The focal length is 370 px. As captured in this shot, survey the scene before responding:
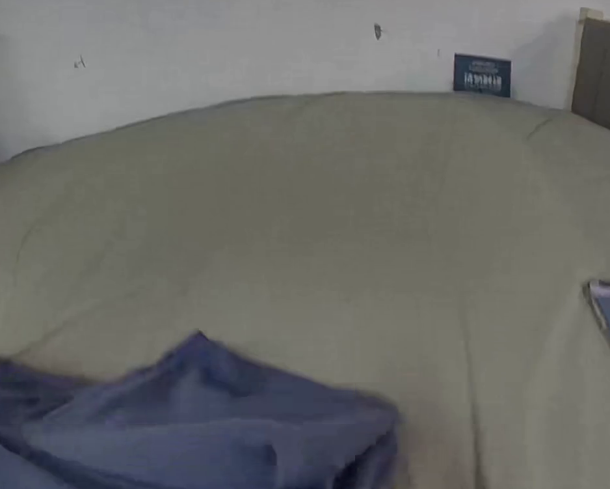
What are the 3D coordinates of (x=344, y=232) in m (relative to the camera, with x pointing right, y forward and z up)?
(0.042, 0.397, 0.013)

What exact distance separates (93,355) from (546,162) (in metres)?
0.676

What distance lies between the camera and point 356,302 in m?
0.310

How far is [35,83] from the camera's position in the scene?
3.675ft

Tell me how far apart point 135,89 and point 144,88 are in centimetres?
3.3

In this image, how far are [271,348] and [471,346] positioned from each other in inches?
6.20

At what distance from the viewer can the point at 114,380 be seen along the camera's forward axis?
257 millimetres

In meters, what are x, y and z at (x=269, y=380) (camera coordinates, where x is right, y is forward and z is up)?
(-0.025, 0.244, -0.094)

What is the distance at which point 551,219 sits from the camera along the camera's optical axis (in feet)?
1.282

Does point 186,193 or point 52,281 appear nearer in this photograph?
point 52,281

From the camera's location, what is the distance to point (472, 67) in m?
0.993

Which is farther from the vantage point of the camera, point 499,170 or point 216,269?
point 499,170

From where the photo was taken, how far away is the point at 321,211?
0.439 m

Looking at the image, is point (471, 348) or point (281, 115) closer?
point (471, 348)

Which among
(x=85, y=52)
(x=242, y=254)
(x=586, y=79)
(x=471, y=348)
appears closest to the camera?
(x=471, y=348)

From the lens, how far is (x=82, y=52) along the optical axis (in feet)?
3.494

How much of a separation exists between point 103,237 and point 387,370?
0.412 m

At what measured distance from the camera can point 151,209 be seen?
0.509 metres

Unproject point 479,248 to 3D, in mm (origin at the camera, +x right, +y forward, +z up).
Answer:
(179, 357, 3)

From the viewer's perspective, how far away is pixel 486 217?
40.2 cm

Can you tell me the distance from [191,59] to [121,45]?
10.23 inches

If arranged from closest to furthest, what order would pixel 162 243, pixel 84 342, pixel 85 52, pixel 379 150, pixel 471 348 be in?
pixel 471 348 < pixel 84 342 < pixel 162 243 < pixel 379 150 < pixel 85 52

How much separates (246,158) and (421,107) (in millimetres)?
459
